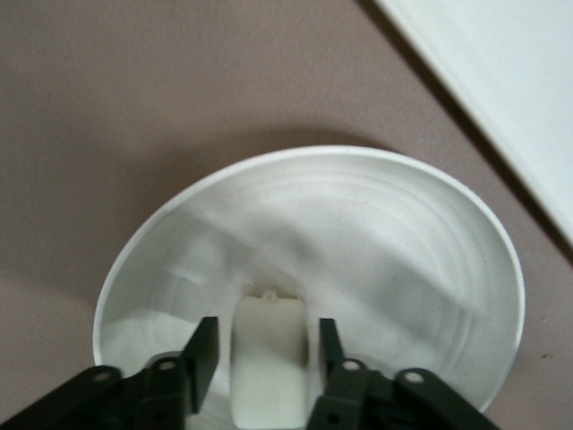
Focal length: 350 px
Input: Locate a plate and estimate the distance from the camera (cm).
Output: (358, 234), 16.2 cm
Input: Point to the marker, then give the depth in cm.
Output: No marker in this image.
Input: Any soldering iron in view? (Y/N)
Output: N.
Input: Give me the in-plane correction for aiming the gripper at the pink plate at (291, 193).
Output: Not in view.
